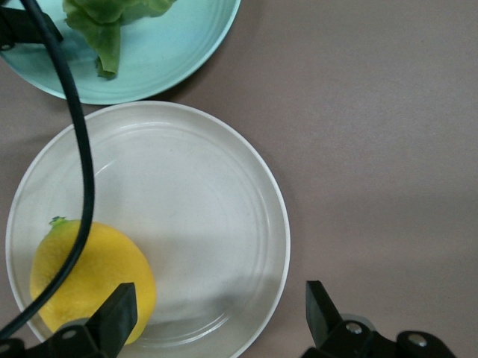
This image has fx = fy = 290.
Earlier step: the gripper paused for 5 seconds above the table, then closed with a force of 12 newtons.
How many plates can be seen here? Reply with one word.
Two

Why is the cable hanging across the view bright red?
It's black, not red.

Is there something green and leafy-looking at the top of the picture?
Yes, a green leafy-looking item is at the top.

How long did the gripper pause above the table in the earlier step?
5 seconds

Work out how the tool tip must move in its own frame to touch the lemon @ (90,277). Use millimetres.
74 mm left; 5 mm up; 0 mm back

